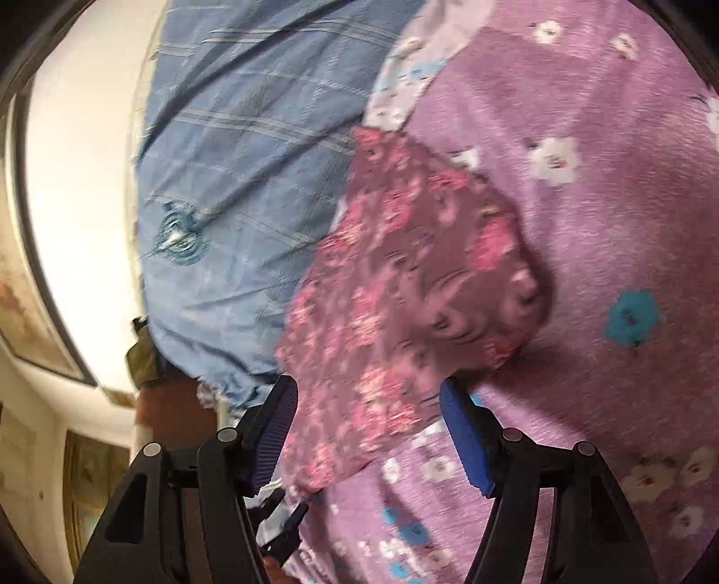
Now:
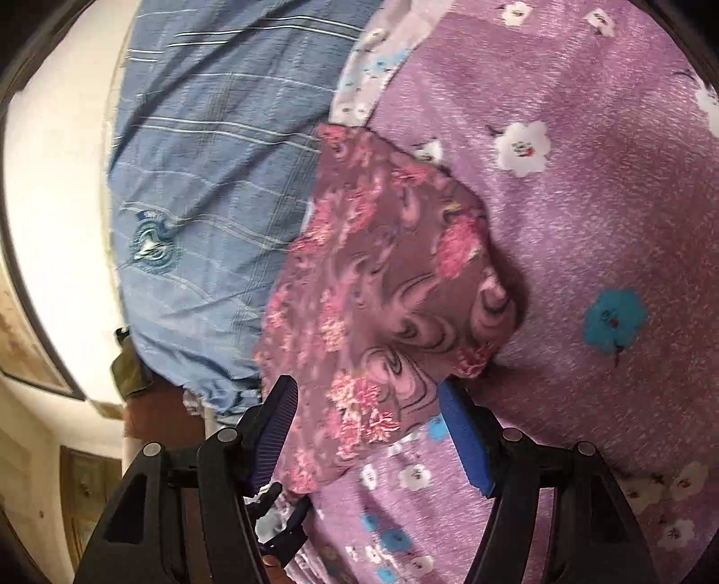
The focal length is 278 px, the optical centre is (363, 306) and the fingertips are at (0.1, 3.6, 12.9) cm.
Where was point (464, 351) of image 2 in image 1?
[493, 341]
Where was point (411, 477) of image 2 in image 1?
[435, 469]
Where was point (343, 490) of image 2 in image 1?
[363, 483]
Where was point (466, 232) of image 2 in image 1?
[502, 231]
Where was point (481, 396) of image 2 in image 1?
[507, 386]
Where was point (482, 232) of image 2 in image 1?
[516, 232]
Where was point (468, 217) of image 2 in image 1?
[504, 219]
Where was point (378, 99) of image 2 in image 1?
[413, 106]
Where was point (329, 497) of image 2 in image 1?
[346, 491]
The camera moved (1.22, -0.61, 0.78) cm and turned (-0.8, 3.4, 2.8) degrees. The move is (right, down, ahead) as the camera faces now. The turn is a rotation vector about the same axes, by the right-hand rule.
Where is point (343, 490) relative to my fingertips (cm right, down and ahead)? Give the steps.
Same point in image 1: (363, 483)
Lens distortion: too large to triangulate
Estimated depth ≈ 20.8 cm
Right of the camera ≈ -1.8 cm
Down from the camera ≈ 16.4 cm
From the fingertips = (right, down, depth) − fingertips = (-1.8, 16.4, 20.8) − (0.1, 3.6, 12.9) = (-1.9, 12.8, 7.9) cm
If I closed now, would that point be between the fingertips? no
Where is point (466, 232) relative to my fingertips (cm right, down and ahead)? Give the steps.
Same point in image 1: (502, 231)
Lens distortion: too large to triangulate
Estimated depth ≈ 11.3 cm
Right of the camera ≈ 4.5 cm
Down from the camera ≈ -3.2 cm
From the fingertips = (right, down, depth) − fingertips = (4.5, -3.2, 11.3) − (0.1, 3.6, 12.9) = (4.4, -6.8, -1.6) cm
If I closed now, would that point be between the fingertips? no
